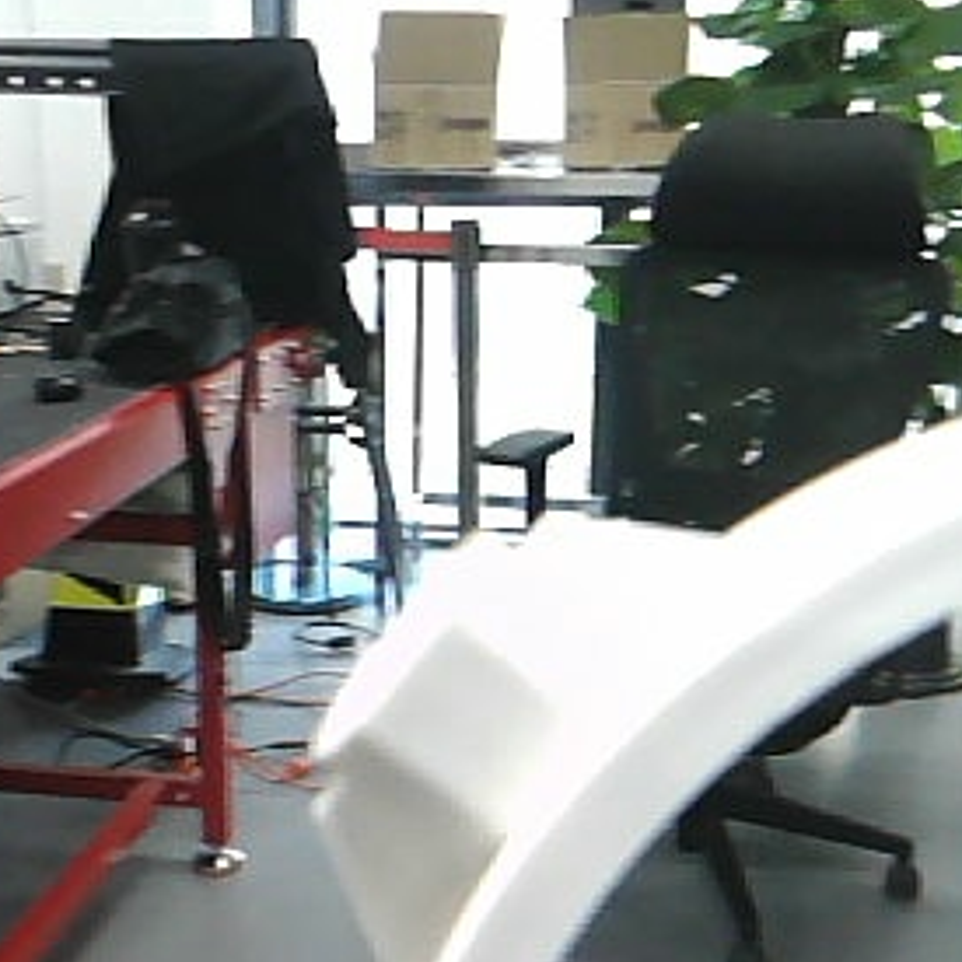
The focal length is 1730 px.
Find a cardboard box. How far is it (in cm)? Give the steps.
Location: (439, 57)
Endpoints: (374, 87), (493, 92)
Size in pixels = sqrt((493 - 374)^2 + (92 - 87)^2) = 119 px
Real size: about 22.4 cm
Depth = focal length * real size / size in pixels = 1730 * 22.4 / 119 = 325.6 cm
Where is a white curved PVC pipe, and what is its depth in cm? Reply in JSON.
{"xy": [578, 669], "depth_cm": 9.3}
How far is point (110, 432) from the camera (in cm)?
208.2
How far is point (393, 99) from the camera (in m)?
3.31
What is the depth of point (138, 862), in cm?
265.3
